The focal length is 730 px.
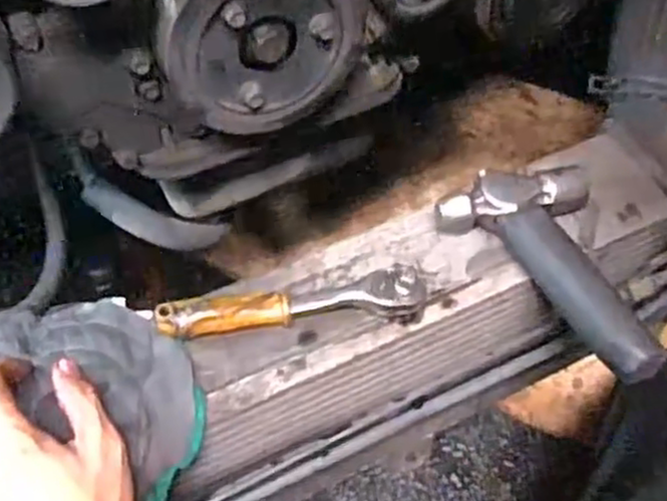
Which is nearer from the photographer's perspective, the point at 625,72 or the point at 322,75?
the point at 322,75

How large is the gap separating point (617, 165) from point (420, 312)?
0.20 meters

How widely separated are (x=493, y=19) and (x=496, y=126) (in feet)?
1.93

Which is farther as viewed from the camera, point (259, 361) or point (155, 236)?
point (155, 236)

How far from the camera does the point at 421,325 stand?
0.51 metres

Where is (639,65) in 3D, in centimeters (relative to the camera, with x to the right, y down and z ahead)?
(26.8, -16.2, 63.5)

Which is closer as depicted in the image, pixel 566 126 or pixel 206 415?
pixel 206 415

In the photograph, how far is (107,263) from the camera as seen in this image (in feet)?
3.33

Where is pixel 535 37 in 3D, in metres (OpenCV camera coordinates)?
(0.169, -0.178, 0.609)

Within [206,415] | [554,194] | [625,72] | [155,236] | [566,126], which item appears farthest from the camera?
[566,126]

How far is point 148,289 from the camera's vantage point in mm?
1035

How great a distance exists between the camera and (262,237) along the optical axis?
106.2cm

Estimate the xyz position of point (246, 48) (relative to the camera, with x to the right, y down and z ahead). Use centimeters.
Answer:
(-6.2, -14.4, 52.4)

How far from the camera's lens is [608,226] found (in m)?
0.55

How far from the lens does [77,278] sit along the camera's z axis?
3.295 feet

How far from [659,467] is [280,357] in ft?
1.17

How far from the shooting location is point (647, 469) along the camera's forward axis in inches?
24.54

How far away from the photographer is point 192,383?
0.47m

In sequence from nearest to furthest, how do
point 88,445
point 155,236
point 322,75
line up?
point 88,445
point 322,75
point 155,236

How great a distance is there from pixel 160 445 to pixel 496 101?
36.14 inches

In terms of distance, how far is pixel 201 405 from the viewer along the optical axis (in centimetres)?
46.6

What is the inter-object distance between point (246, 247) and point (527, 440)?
45.9 cm

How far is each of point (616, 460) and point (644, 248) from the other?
20.6 cm
